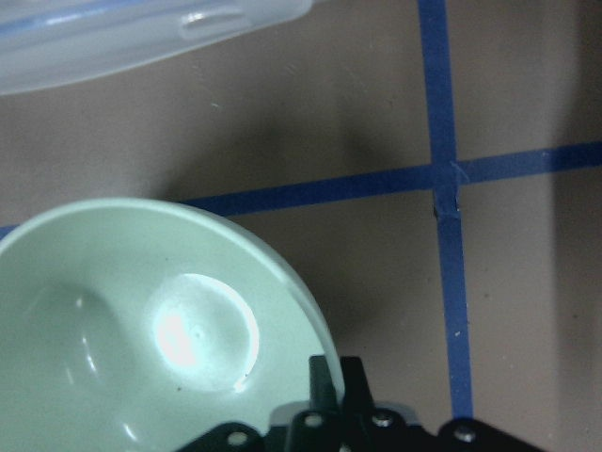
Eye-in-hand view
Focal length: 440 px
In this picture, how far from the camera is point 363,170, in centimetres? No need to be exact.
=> 18cm
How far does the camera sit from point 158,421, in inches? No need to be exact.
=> 8in
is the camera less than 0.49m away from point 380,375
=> yes
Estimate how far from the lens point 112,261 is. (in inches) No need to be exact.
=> 7in
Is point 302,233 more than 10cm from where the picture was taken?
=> yes
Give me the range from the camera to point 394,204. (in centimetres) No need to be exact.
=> 19cm
